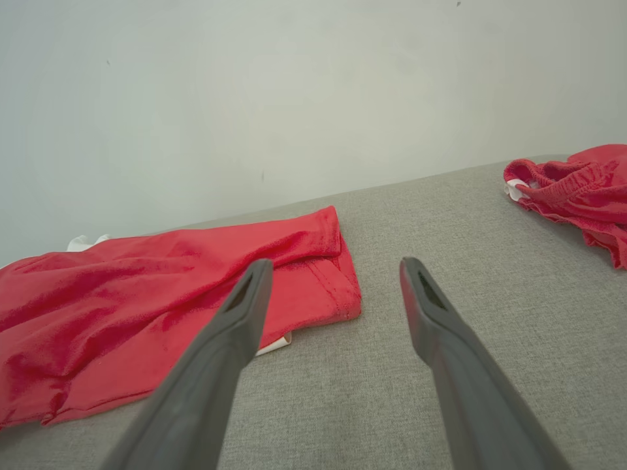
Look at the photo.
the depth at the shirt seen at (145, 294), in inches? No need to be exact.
Roughly 12 in

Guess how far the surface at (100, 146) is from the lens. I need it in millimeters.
Roughly 645 mm

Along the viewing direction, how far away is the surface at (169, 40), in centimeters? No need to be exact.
Roughly 56 cm

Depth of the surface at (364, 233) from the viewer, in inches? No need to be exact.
Roughly 13 in

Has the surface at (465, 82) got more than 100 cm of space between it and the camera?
Nope

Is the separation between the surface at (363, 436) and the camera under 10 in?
Yep

